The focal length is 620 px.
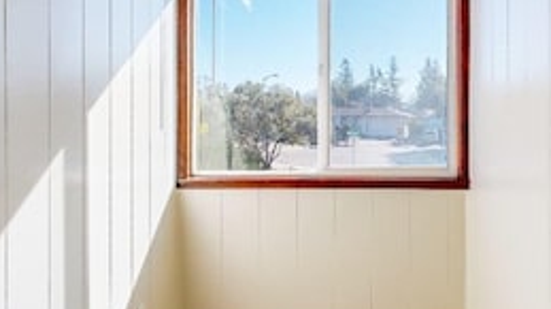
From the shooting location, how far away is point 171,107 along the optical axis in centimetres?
326

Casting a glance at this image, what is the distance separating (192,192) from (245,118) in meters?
0.51

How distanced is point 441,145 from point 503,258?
0.94m

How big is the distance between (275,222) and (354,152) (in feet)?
1.95

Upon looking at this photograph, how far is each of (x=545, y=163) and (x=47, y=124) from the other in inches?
63.9

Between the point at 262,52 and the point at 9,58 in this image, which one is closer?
the point at 9,58

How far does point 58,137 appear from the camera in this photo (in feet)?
6.44

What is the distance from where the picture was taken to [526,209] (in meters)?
2.31

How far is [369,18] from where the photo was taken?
11.2 feet

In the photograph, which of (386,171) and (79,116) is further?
(386,171)

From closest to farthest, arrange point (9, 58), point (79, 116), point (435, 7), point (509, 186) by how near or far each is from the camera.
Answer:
point (9, 58) < point (79, 116) < point (509, 186) < point (435, 7)

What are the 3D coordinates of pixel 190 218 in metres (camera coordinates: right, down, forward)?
(-0.45, 0.34, 3.46)

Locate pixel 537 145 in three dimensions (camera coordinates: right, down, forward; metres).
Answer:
(0.96, -0.03, 2.17)

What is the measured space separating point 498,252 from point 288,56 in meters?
1.55

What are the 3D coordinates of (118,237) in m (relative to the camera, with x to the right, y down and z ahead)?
(-0.61, 0.32, 2.52)

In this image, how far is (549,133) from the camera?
6.65ft

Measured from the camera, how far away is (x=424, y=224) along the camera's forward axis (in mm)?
3377

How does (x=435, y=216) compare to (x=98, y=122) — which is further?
(x=435, y=216)

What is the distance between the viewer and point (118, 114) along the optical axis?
2473 mm

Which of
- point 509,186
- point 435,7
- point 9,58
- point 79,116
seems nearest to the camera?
point 9,58

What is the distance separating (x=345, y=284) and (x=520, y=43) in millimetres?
1675

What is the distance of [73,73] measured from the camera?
2.05 metres

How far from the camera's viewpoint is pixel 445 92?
341 centimetres
